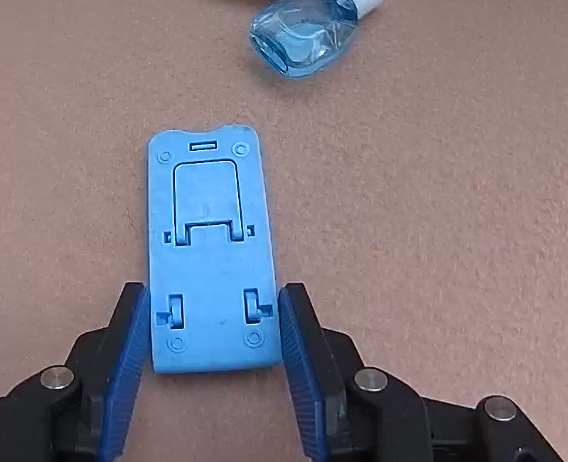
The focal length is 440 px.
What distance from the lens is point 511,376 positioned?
127 millimetres

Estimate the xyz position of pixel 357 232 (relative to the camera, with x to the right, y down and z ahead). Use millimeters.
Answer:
(23, 1, 138)

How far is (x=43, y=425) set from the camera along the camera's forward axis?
63 mm

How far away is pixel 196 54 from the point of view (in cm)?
15.4

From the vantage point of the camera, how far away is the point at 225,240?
5.09 inches

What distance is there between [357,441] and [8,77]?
18.4 centimetres

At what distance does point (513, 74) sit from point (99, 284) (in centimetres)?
17.4

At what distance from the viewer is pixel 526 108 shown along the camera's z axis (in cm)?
14.9

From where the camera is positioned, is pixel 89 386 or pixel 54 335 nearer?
pixel 89 386

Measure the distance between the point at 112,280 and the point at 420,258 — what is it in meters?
0.099

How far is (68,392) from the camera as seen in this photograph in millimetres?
72

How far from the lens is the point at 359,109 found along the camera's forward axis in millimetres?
148

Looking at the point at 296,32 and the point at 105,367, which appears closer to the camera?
the point at 105,367

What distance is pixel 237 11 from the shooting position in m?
0.158

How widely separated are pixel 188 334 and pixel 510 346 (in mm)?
104

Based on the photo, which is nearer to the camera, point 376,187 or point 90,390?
point 90,390

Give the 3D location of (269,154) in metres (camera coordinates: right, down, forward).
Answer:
(-0.005, -0.025, 0.144)
